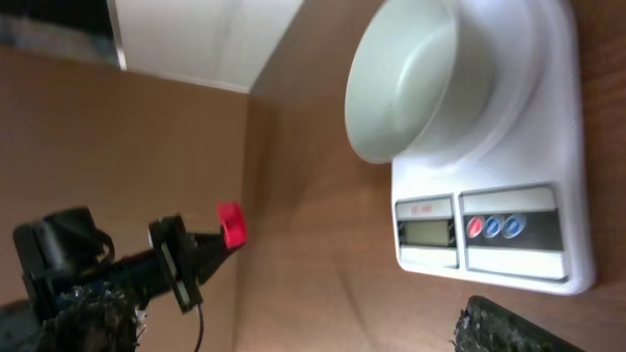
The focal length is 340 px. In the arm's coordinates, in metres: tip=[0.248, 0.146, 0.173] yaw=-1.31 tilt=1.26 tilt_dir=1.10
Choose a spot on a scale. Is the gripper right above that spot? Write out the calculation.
Scale: pixel (490, 221)
Where the gripper would land: right of the image
Error right in the image ≈ -0.064 m
Error up in the image ≈ 0.045 m
Image right, in the arm's axes = (cos(yaw), sin(yaw)) = (cos(-1.31), sin(-1.31)) = (0.258, -0.966)
Image up, in the arm's axes = (-sin(yaw), cos(yaw)) = (0.966, 0.258)
Move = error right × image right + error up × image up = -0.064 × (0.258, -0.966) + 0.045 × (0.966, 0.258) = (0.027, 0.073) m
New position = tip + move = (0.248, 0.146) + (0.027, 0.073) = (0.275, 0.219) m
Length of the move = √(0.027² + 0.073²) = 0.078 m
Lined up (within 0.02 m)? 0.078 ≥ 0.02, so no
